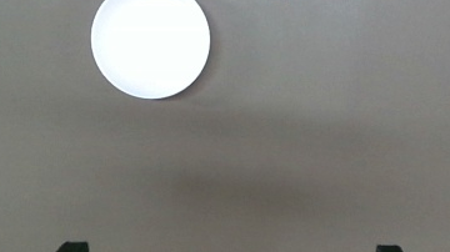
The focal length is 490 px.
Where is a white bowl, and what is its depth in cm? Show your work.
Location: (151, 38)
Edges: (91, 39), (209, 39)
Size in the image = 209 - 91 = 118 px
Physical size ~ 12.4 cm
Distance from the camera = focal length * physical size / size in the image = 490 * 12.4 / 118 = 51.5 cm
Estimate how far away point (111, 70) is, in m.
0.519
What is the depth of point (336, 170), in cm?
54.5
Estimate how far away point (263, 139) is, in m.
0.541
